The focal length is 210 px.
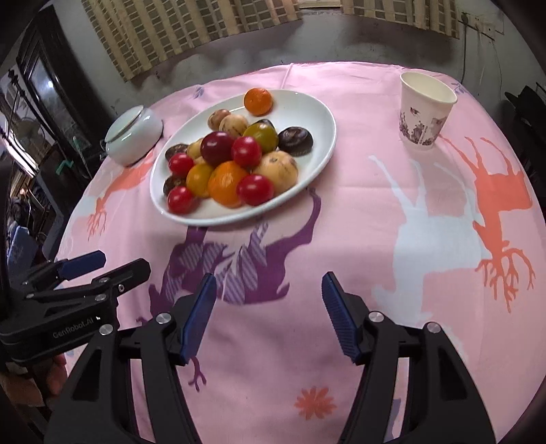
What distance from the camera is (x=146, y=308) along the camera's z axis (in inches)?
7.66

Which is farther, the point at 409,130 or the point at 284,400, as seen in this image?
the point at 409,130

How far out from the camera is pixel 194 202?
237 millimetres

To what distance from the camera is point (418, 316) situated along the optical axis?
0.419ft

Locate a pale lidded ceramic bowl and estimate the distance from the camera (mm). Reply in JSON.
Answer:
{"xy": [133, 137], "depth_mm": 315}

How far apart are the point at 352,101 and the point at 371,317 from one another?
12.23 inches

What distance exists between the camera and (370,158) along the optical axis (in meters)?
0.215

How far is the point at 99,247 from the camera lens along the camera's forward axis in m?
0.264

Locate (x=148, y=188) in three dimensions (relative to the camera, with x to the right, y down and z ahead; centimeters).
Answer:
(-19.2, -5.5, 28.9)

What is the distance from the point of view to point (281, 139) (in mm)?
230

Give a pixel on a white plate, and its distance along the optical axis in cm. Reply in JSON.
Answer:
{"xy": [307, 109], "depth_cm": 26.1}

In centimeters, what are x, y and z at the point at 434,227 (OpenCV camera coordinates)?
(15.6, 0.4, 15.5)

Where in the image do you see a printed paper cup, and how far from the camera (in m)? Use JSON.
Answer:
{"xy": [425, 111], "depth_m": 0.152}

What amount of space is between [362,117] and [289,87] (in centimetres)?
15.4

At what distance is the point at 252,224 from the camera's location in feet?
0.702

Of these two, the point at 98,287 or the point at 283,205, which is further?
the point at 283,205

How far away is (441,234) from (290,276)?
15.0 cm

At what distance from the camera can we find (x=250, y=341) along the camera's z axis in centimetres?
15.7

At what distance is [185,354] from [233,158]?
17.4 centimetres

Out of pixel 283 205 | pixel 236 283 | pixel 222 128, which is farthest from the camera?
pixel 222 128
